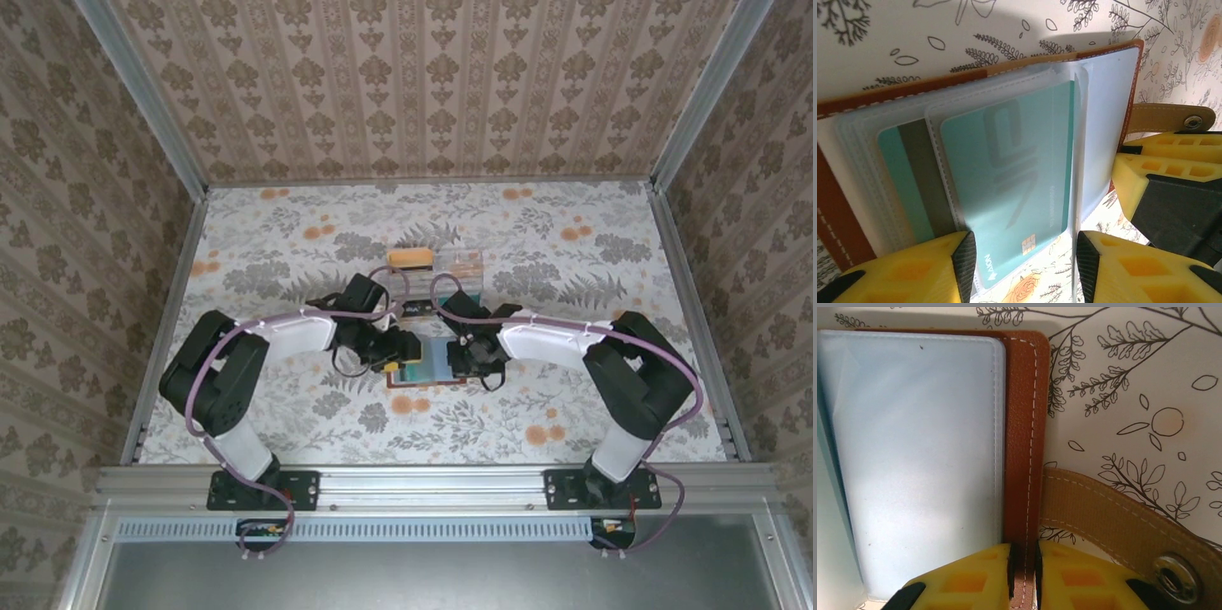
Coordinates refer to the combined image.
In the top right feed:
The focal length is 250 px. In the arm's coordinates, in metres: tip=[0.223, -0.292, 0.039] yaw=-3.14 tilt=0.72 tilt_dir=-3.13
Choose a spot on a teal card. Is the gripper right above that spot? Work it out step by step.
Teal card: pixel (1006, 177)
Going straight down, the gripper lands at: (1008, 226)
Gap right in the image: about -0.001 m
Gap up in the image: about 0.024 m
Image right, in the arm's axes = (cos(yaw), sin(yaw)) = (cos(-3.14), sin(-3.14)) = (-1.000, -0.002)
Image up, in the arm's axes = (-sin(yaw), cos(yaw)) = (0.002, -1.000)
Move = gap right * image right + gap up * image up = -0.001 * (-1.000, -0.002) + 0.024 * (0.002, -1.000) = (0.001, -0.024) m
New position = tip + move = (0.223, -0.292) + (0.001, -0.024) = (0.224, -0.316) m
Distance to move = sqrt(0.001^2 + (-0.024)^2) = 0.024 m
Lined up (within 0.02 m)? 0.024 >= 0.02, so no
